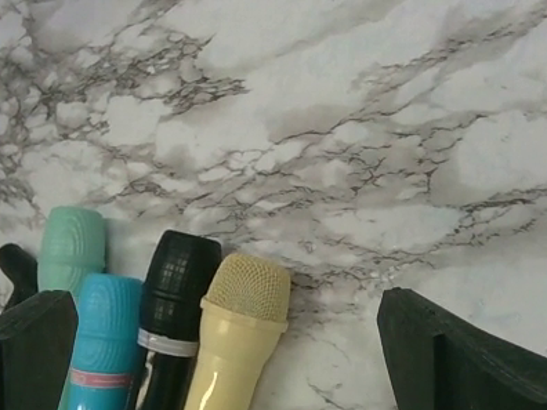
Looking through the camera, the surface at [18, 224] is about 44 centimeters away.
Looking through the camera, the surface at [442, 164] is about 30 centimeters away.
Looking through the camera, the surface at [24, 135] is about 46 centimeters away.
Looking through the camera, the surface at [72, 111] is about 44 centimeters away.
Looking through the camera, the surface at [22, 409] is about 11 centimeters away.
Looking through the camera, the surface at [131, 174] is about 40 centimeters away.
